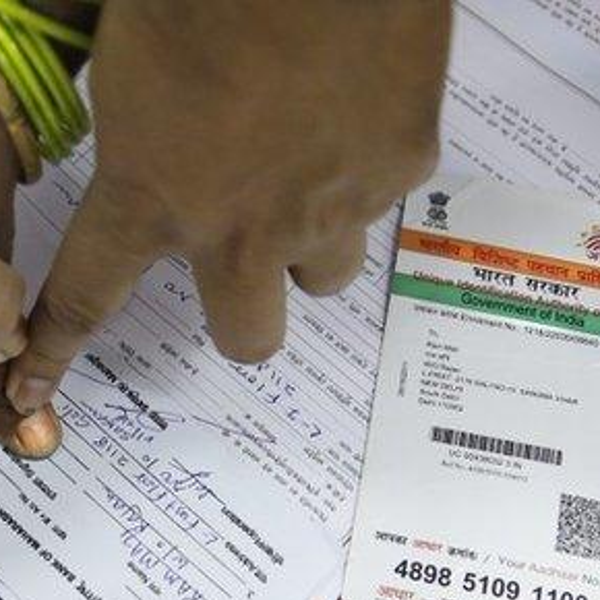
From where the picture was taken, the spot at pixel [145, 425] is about 0.609 metres away.
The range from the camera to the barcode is 0.605 metres.
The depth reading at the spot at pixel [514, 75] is 0.657 metres.
